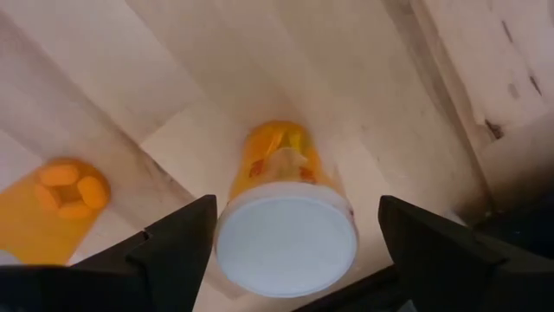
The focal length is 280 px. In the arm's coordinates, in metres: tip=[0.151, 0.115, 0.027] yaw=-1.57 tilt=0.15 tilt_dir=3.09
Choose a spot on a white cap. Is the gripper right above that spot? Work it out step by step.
White cap: at (286, 230)
Going straight down, the gripper lands at: (301, 205)
Offset right in the image ≈ -0.007 m
Offset up in the image ≈ 0.007 m, after correcting for the viewing angle (in raw pixels, the point is below the landing spot)
Image right, in the arm's axes = (cos(yaw), sin(yaw)) = (cos(-1.57), sin(-1.57)) = (0.001, -1.000)
Image up, in the arm's axes = (-sin(yaw), cos(yaw)) = (1.000, 0.001)
Move = offset right × image right + offset up × image up = -0.007 × (0.001, -1.000) + 0.007 × (1.000, 0.001) = (0.007, 0.007) m
Goal = tip + move = (0.151, 0.115) + (0.007, 0.007) = (0.158, 0.122) m
Length of the move = √(0.007² + 0.007²) = 0.010 m
Lined up (within 0.02 m)? 0.010 < 0.02, so yes
